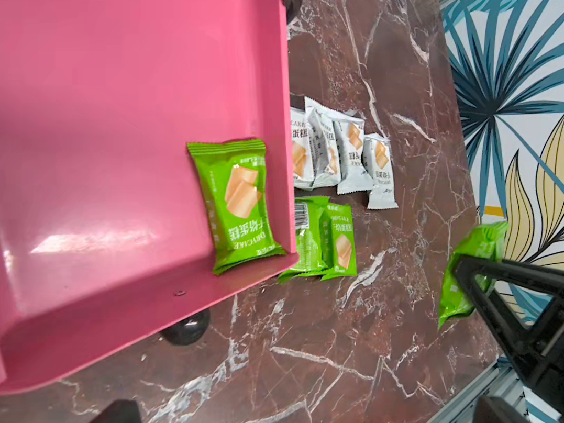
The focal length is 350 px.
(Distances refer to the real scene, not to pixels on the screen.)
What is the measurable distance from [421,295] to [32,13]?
1.523 feet

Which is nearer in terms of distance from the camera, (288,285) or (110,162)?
(110,162)

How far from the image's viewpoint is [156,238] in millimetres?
215

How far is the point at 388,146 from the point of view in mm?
444

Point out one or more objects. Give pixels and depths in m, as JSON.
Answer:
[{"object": "drawer", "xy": [48, 118], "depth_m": 0.170}]

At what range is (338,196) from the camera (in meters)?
0.39

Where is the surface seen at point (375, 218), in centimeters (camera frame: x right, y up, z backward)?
(11.6, -0.8, -42.5)

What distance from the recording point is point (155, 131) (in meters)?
0.21

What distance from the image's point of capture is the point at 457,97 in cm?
72.6

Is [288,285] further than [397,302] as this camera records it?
No

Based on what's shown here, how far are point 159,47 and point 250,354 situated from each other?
0.699ft

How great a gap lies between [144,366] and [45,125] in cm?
14.6

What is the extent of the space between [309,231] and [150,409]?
0.17 m

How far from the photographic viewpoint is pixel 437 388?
1.481 ft

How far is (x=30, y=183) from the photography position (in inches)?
6.62

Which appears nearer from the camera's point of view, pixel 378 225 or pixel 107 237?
pixel 107 237

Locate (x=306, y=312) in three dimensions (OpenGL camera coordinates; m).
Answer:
(0.024, -0.089, -0.328)

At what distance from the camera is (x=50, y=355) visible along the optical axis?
0.529ft
